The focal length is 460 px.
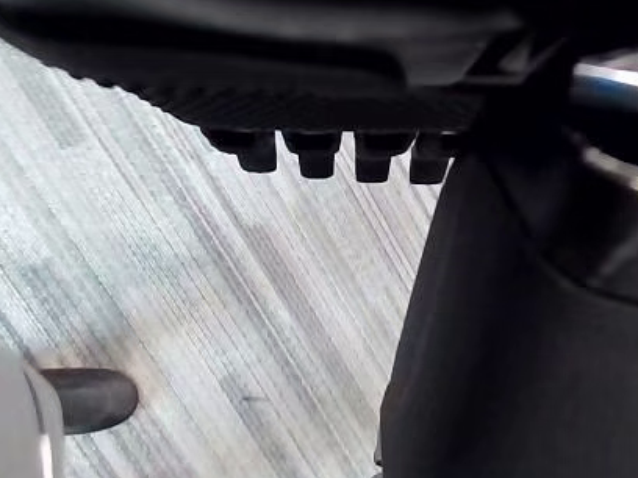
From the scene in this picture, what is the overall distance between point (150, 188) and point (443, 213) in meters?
0.584

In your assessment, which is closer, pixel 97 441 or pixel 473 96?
pixel 473 96

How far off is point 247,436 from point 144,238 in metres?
0.286

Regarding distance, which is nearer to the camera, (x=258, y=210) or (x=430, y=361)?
(x=430, y=361)

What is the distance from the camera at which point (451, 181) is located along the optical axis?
0.210 feet

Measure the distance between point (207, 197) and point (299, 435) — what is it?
0.345 metres

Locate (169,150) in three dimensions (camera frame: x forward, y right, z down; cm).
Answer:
(61.3, -19.2, -11.4)

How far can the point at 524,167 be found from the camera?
0.051 meters

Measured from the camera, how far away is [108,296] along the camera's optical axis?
0.569 metres

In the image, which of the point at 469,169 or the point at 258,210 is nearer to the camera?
the point at 469,169

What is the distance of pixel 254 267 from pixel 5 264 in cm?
27.3

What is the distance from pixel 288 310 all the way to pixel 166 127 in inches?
11.41

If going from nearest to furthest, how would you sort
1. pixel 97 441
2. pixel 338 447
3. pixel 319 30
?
pixel 319 30 → pixel 97 441 → pixel 338 447

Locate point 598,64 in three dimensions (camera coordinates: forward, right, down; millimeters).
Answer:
(48, 30, -19)

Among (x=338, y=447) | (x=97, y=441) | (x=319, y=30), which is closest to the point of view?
(x=319, y=30)

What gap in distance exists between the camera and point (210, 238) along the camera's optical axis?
622mm

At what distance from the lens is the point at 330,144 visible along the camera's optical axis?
0.362ft

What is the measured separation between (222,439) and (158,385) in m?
0.108

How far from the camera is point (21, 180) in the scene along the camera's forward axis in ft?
1.802

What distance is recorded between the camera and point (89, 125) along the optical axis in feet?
1.908

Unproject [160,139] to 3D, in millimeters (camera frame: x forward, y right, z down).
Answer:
(611, -203, -127)

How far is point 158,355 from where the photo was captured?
0.583 metres

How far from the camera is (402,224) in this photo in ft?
2.451
